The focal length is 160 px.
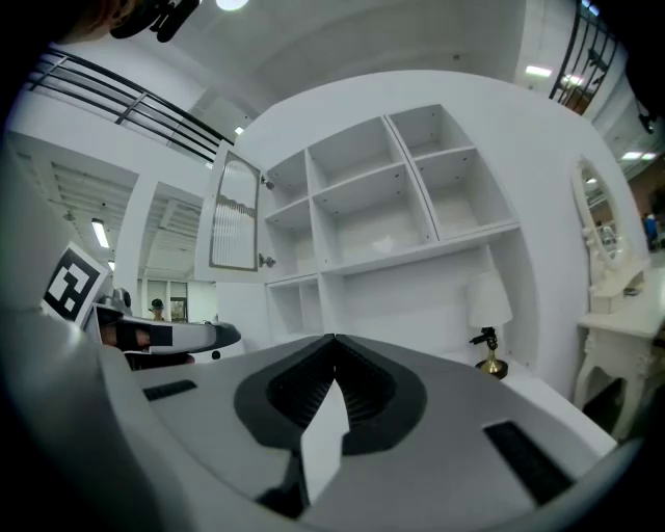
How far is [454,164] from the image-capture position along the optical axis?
475 mm

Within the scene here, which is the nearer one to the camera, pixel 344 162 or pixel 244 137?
pixel 344 162

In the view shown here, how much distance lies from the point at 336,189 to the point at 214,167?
533 mm

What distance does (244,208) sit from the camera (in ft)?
2.088

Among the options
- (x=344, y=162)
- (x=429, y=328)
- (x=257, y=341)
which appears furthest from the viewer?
(x=257, y=341)

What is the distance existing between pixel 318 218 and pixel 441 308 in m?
0.653

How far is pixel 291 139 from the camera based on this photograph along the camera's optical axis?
3.886ft

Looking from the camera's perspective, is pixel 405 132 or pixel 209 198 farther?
pixel 405 132

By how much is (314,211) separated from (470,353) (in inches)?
35.91

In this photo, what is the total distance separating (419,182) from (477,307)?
1.508ft

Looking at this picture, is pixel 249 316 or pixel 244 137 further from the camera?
pixel 244 137

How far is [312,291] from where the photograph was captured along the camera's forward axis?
0.840 metres

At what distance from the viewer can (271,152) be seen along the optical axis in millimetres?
1280

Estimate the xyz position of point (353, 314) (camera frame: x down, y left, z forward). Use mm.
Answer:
(245, -93, 737)

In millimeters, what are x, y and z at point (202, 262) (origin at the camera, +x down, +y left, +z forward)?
(-4, 439, 431)

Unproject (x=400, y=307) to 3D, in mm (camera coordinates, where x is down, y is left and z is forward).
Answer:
(193, -294, 657)

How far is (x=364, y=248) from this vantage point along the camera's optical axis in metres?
0.763

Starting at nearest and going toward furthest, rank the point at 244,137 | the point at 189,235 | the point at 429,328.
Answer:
1. the point at 429,328
2. the point at 244,137
3. the point at 189,235

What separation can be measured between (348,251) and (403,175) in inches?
17.04

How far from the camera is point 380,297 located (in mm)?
699

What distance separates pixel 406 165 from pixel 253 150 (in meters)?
1.860

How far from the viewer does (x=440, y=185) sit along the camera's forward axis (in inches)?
24.12

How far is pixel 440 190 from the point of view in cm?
63.3
